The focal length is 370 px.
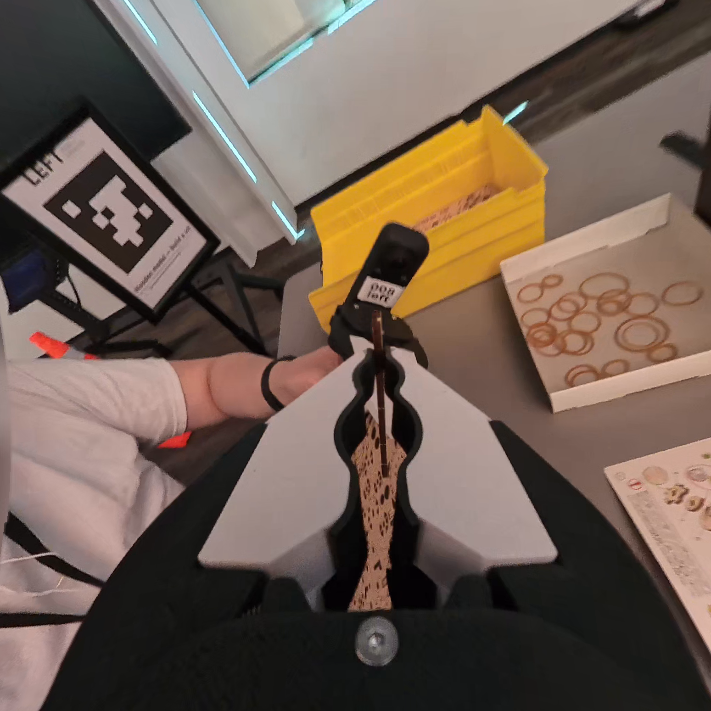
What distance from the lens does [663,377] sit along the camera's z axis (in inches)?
10.92

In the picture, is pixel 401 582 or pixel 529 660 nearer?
pixel 529 660

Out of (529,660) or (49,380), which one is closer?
(529,660)

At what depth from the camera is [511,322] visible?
40.4cm

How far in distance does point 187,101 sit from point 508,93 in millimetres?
1850

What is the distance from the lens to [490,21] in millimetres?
2179

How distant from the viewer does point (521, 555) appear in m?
0.060

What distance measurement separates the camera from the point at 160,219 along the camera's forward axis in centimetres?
80.4

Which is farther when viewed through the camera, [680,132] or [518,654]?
[680,132]

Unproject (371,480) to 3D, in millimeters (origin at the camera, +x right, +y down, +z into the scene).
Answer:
(13, 93, 263)

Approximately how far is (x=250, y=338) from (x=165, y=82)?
193.6 cm

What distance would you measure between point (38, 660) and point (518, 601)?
0.457m

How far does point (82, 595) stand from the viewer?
0.363m

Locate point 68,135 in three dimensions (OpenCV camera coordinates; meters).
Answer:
(-0.472, -0.359, 0.687)

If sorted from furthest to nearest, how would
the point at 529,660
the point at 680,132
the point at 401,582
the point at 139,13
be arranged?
the point at 139,13 → the point at 680,132 → the point at 401,582 → the point at 529,660

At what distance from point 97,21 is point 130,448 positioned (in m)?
1.147

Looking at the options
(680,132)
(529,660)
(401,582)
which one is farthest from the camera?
(680,132)

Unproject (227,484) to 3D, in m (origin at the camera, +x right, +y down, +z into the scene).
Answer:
(-0.027, 0.028, 0.079)

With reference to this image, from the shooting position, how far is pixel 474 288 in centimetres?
46.4

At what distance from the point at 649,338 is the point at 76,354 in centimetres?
189.6

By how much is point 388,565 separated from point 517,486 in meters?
0.215

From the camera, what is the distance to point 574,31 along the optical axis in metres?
2.208

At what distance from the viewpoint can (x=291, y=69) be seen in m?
2.330
